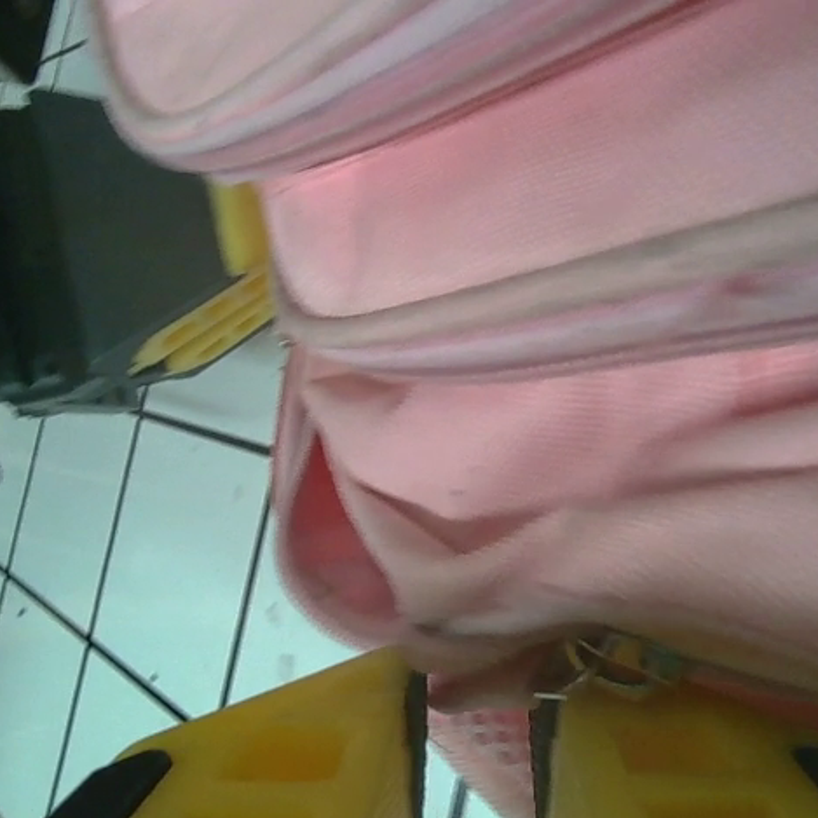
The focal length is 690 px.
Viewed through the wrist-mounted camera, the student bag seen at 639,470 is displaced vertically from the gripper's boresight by 3 cm up.
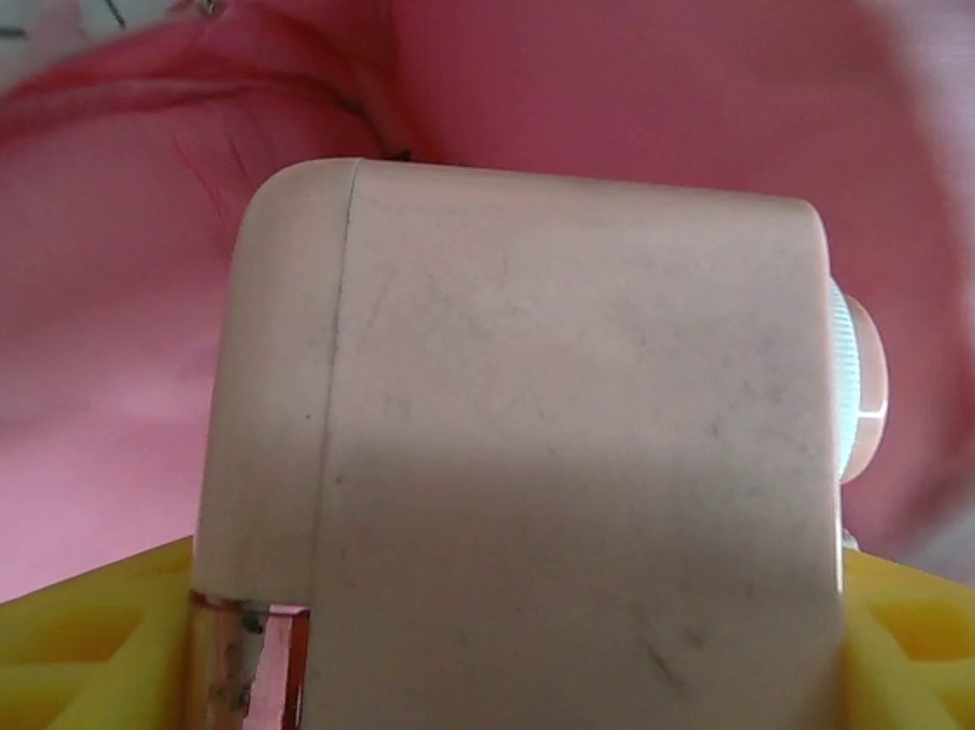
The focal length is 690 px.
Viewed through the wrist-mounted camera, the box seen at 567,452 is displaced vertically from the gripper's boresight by 3 cm up.
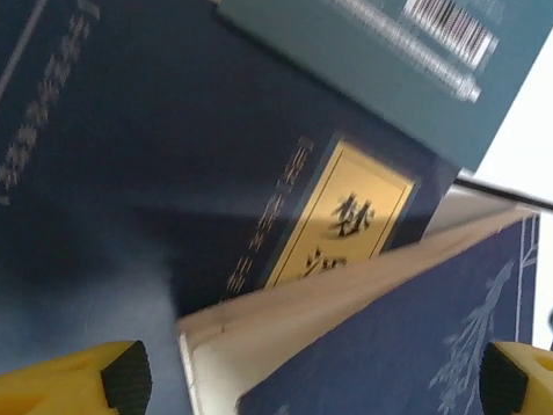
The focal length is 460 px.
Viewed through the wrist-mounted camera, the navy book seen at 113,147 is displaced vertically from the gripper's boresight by 3 cm up.
